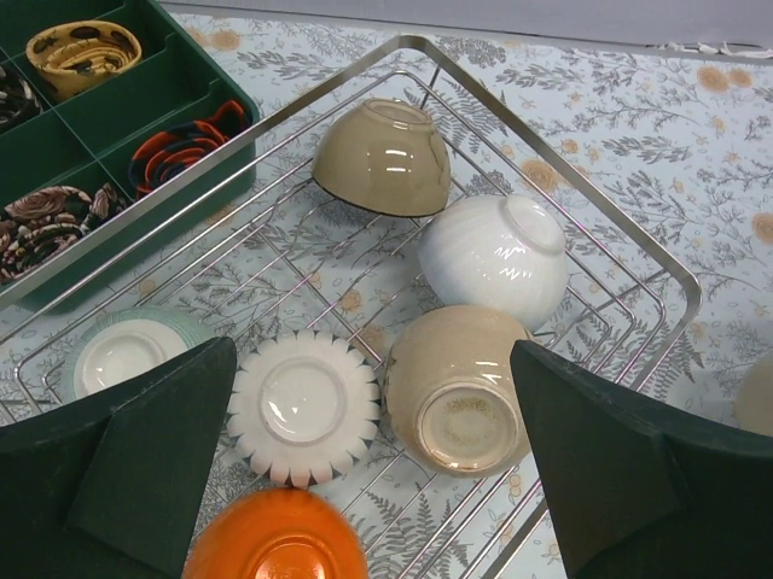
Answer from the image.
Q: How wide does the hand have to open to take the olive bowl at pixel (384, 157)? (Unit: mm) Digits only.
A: 99
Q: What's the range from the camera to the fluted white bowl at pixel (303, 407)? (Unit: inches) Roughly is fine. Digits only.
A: 12
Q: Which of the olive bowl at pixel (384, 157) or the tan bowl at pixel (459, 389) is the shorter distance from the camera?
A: tan bowl
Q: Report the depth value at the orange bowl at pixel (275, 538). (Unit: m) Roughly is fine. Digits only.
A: 0.27
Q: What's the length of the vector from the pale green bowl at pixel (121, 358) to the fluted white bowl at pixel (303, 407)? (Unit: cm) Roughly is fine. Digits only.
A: 12
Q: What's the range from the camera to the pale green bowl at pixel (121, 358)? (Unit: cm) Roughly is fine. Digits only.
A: 29
